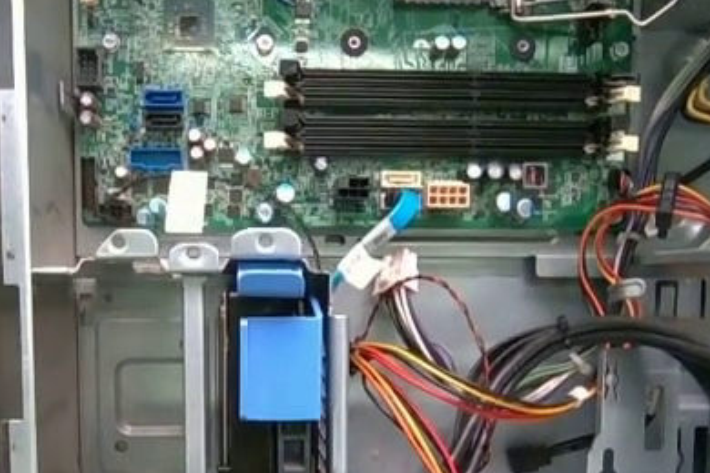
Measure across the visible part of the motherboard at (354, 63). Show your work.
Physical size ~ 24.1 cm
Edge pixels: (77, 63), (630, 63)
Apparent size = 630 - 77 = 553 px
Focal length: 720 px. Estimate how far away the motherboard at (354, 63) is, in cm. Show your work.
Depth = focal length * physical size / apparent size = 720 * 24.1 / 553 = 31.4 cm
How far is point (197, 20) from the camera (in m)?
0.31
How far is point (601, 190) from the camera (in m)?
0.32
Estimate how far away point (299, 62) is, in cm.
29.7
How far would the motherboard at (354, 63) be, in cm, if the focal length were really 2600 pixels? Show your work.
Depth = focal length * physical size / apparent size = 2600 * 24.1 / 553 = 113.3 cm
